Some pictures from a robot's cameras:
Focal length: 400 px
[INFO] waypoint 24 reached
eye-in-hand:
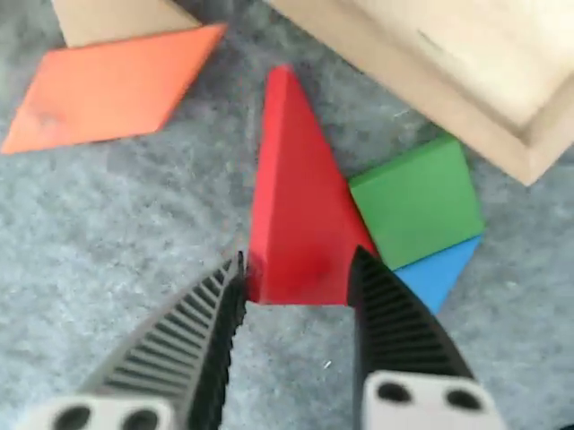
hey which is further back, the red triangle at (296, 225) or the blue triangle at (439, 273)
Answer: The blue triangle lies farther out.
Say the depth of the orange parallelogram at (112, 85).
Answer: The camera is 0.113 meters from the orange parallelogram at (112, 85).
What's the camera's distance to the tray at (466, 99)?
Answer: It's about 0.125 meters away.
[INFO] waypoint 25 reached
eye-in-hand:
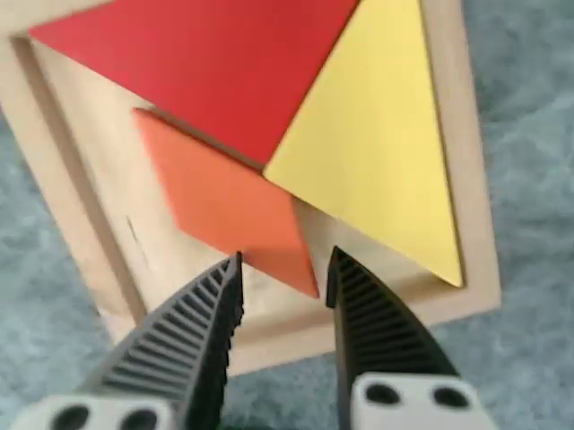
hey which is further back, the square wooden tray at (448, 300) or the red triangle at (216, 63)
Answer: The farther one is the square wooden tray.
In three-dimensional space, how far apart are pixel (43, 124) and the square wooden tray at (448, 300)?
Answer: Estimated: 0.128 meters.
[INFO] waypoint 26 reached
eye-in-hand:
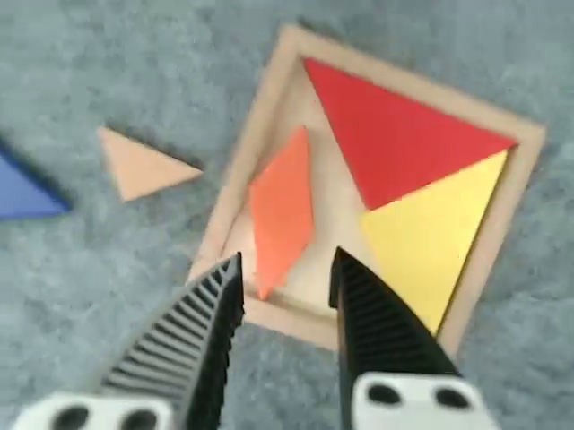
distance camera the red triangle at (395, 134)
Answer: 0.175 meters or so.
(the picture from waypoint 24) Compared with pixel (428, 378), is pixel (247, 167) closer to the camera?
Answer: Nope.
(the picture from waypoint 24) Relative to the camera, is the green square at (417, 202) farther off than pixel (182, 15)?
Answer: Yep.
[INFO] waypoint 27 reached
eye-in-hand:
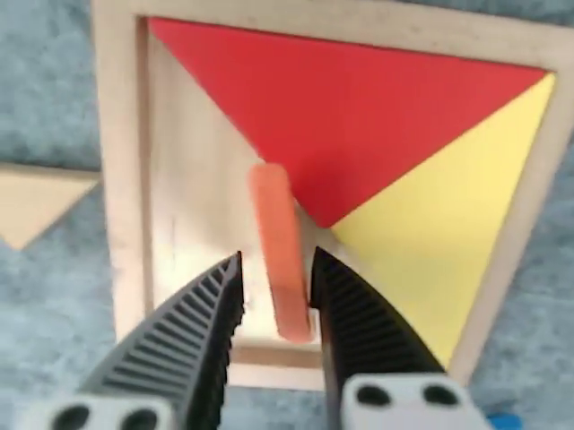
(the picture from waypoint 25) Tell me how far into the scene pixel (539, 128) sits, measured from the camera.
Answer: I'd estimate 0.122 meters.
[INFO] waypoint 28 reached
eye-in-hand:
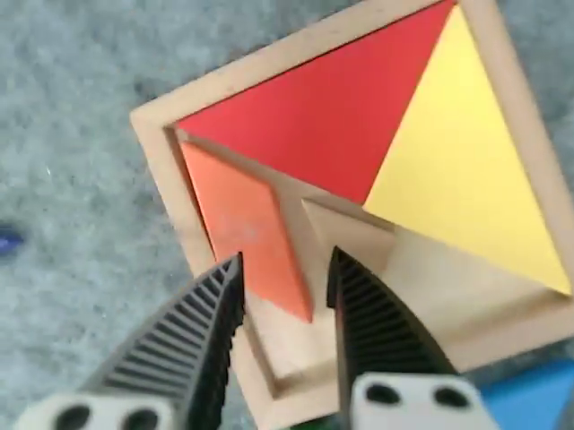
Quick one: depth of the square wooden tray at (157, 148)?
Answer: I'd estimate 0.146 meters.
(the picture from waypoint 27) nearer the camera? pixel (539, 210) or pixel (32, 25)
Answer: Pixel (32, 25) is in front.
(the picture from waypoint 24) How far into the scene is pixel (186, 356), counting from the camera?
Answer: Approximately 0.085 meters.
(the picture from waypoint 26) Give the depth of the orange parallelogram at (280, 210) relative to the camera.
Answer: That's 0.172 meters.
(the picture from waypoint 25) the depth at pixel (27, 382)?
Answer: Roughly 0.144 meters.
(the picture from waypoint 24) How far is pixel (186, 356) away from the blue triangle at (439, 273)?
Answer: Roughly 0.098 meters in a straight line.
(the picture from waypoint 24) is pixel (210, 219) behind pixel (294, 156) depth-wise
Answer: Yep.
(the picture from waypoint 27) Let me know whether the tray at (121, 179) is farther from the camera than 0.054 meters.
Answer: Yep.
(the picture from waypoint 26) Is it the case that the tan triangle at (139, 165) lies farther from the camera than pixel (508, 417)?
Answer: Nope.
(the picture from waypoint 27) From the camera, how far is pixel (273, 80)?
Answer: I'd estimate 0.106 meters.
